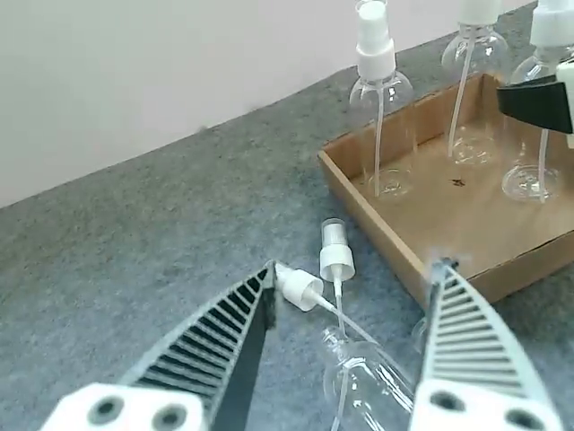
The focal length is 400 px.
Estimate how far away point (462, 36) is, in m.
0.25
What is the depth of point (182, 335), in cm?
9.8
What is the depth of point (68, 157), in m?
0.46
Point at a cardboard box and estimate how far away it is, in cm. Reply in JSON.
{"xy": [508, 242], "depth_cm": 25.8}
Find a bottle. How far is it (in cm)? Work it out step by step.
Location: (381, 92)
Endpoints: (350, 99), (413, 97)
Size in pixels = √((413 - 350)² + (99 - 97)²) = 63 px
Physical size ≈ 4.0 cm
Distance from the camera = focal length × physical size / size in pixels = 400 × 4.0 / 63 = 25.4 cm
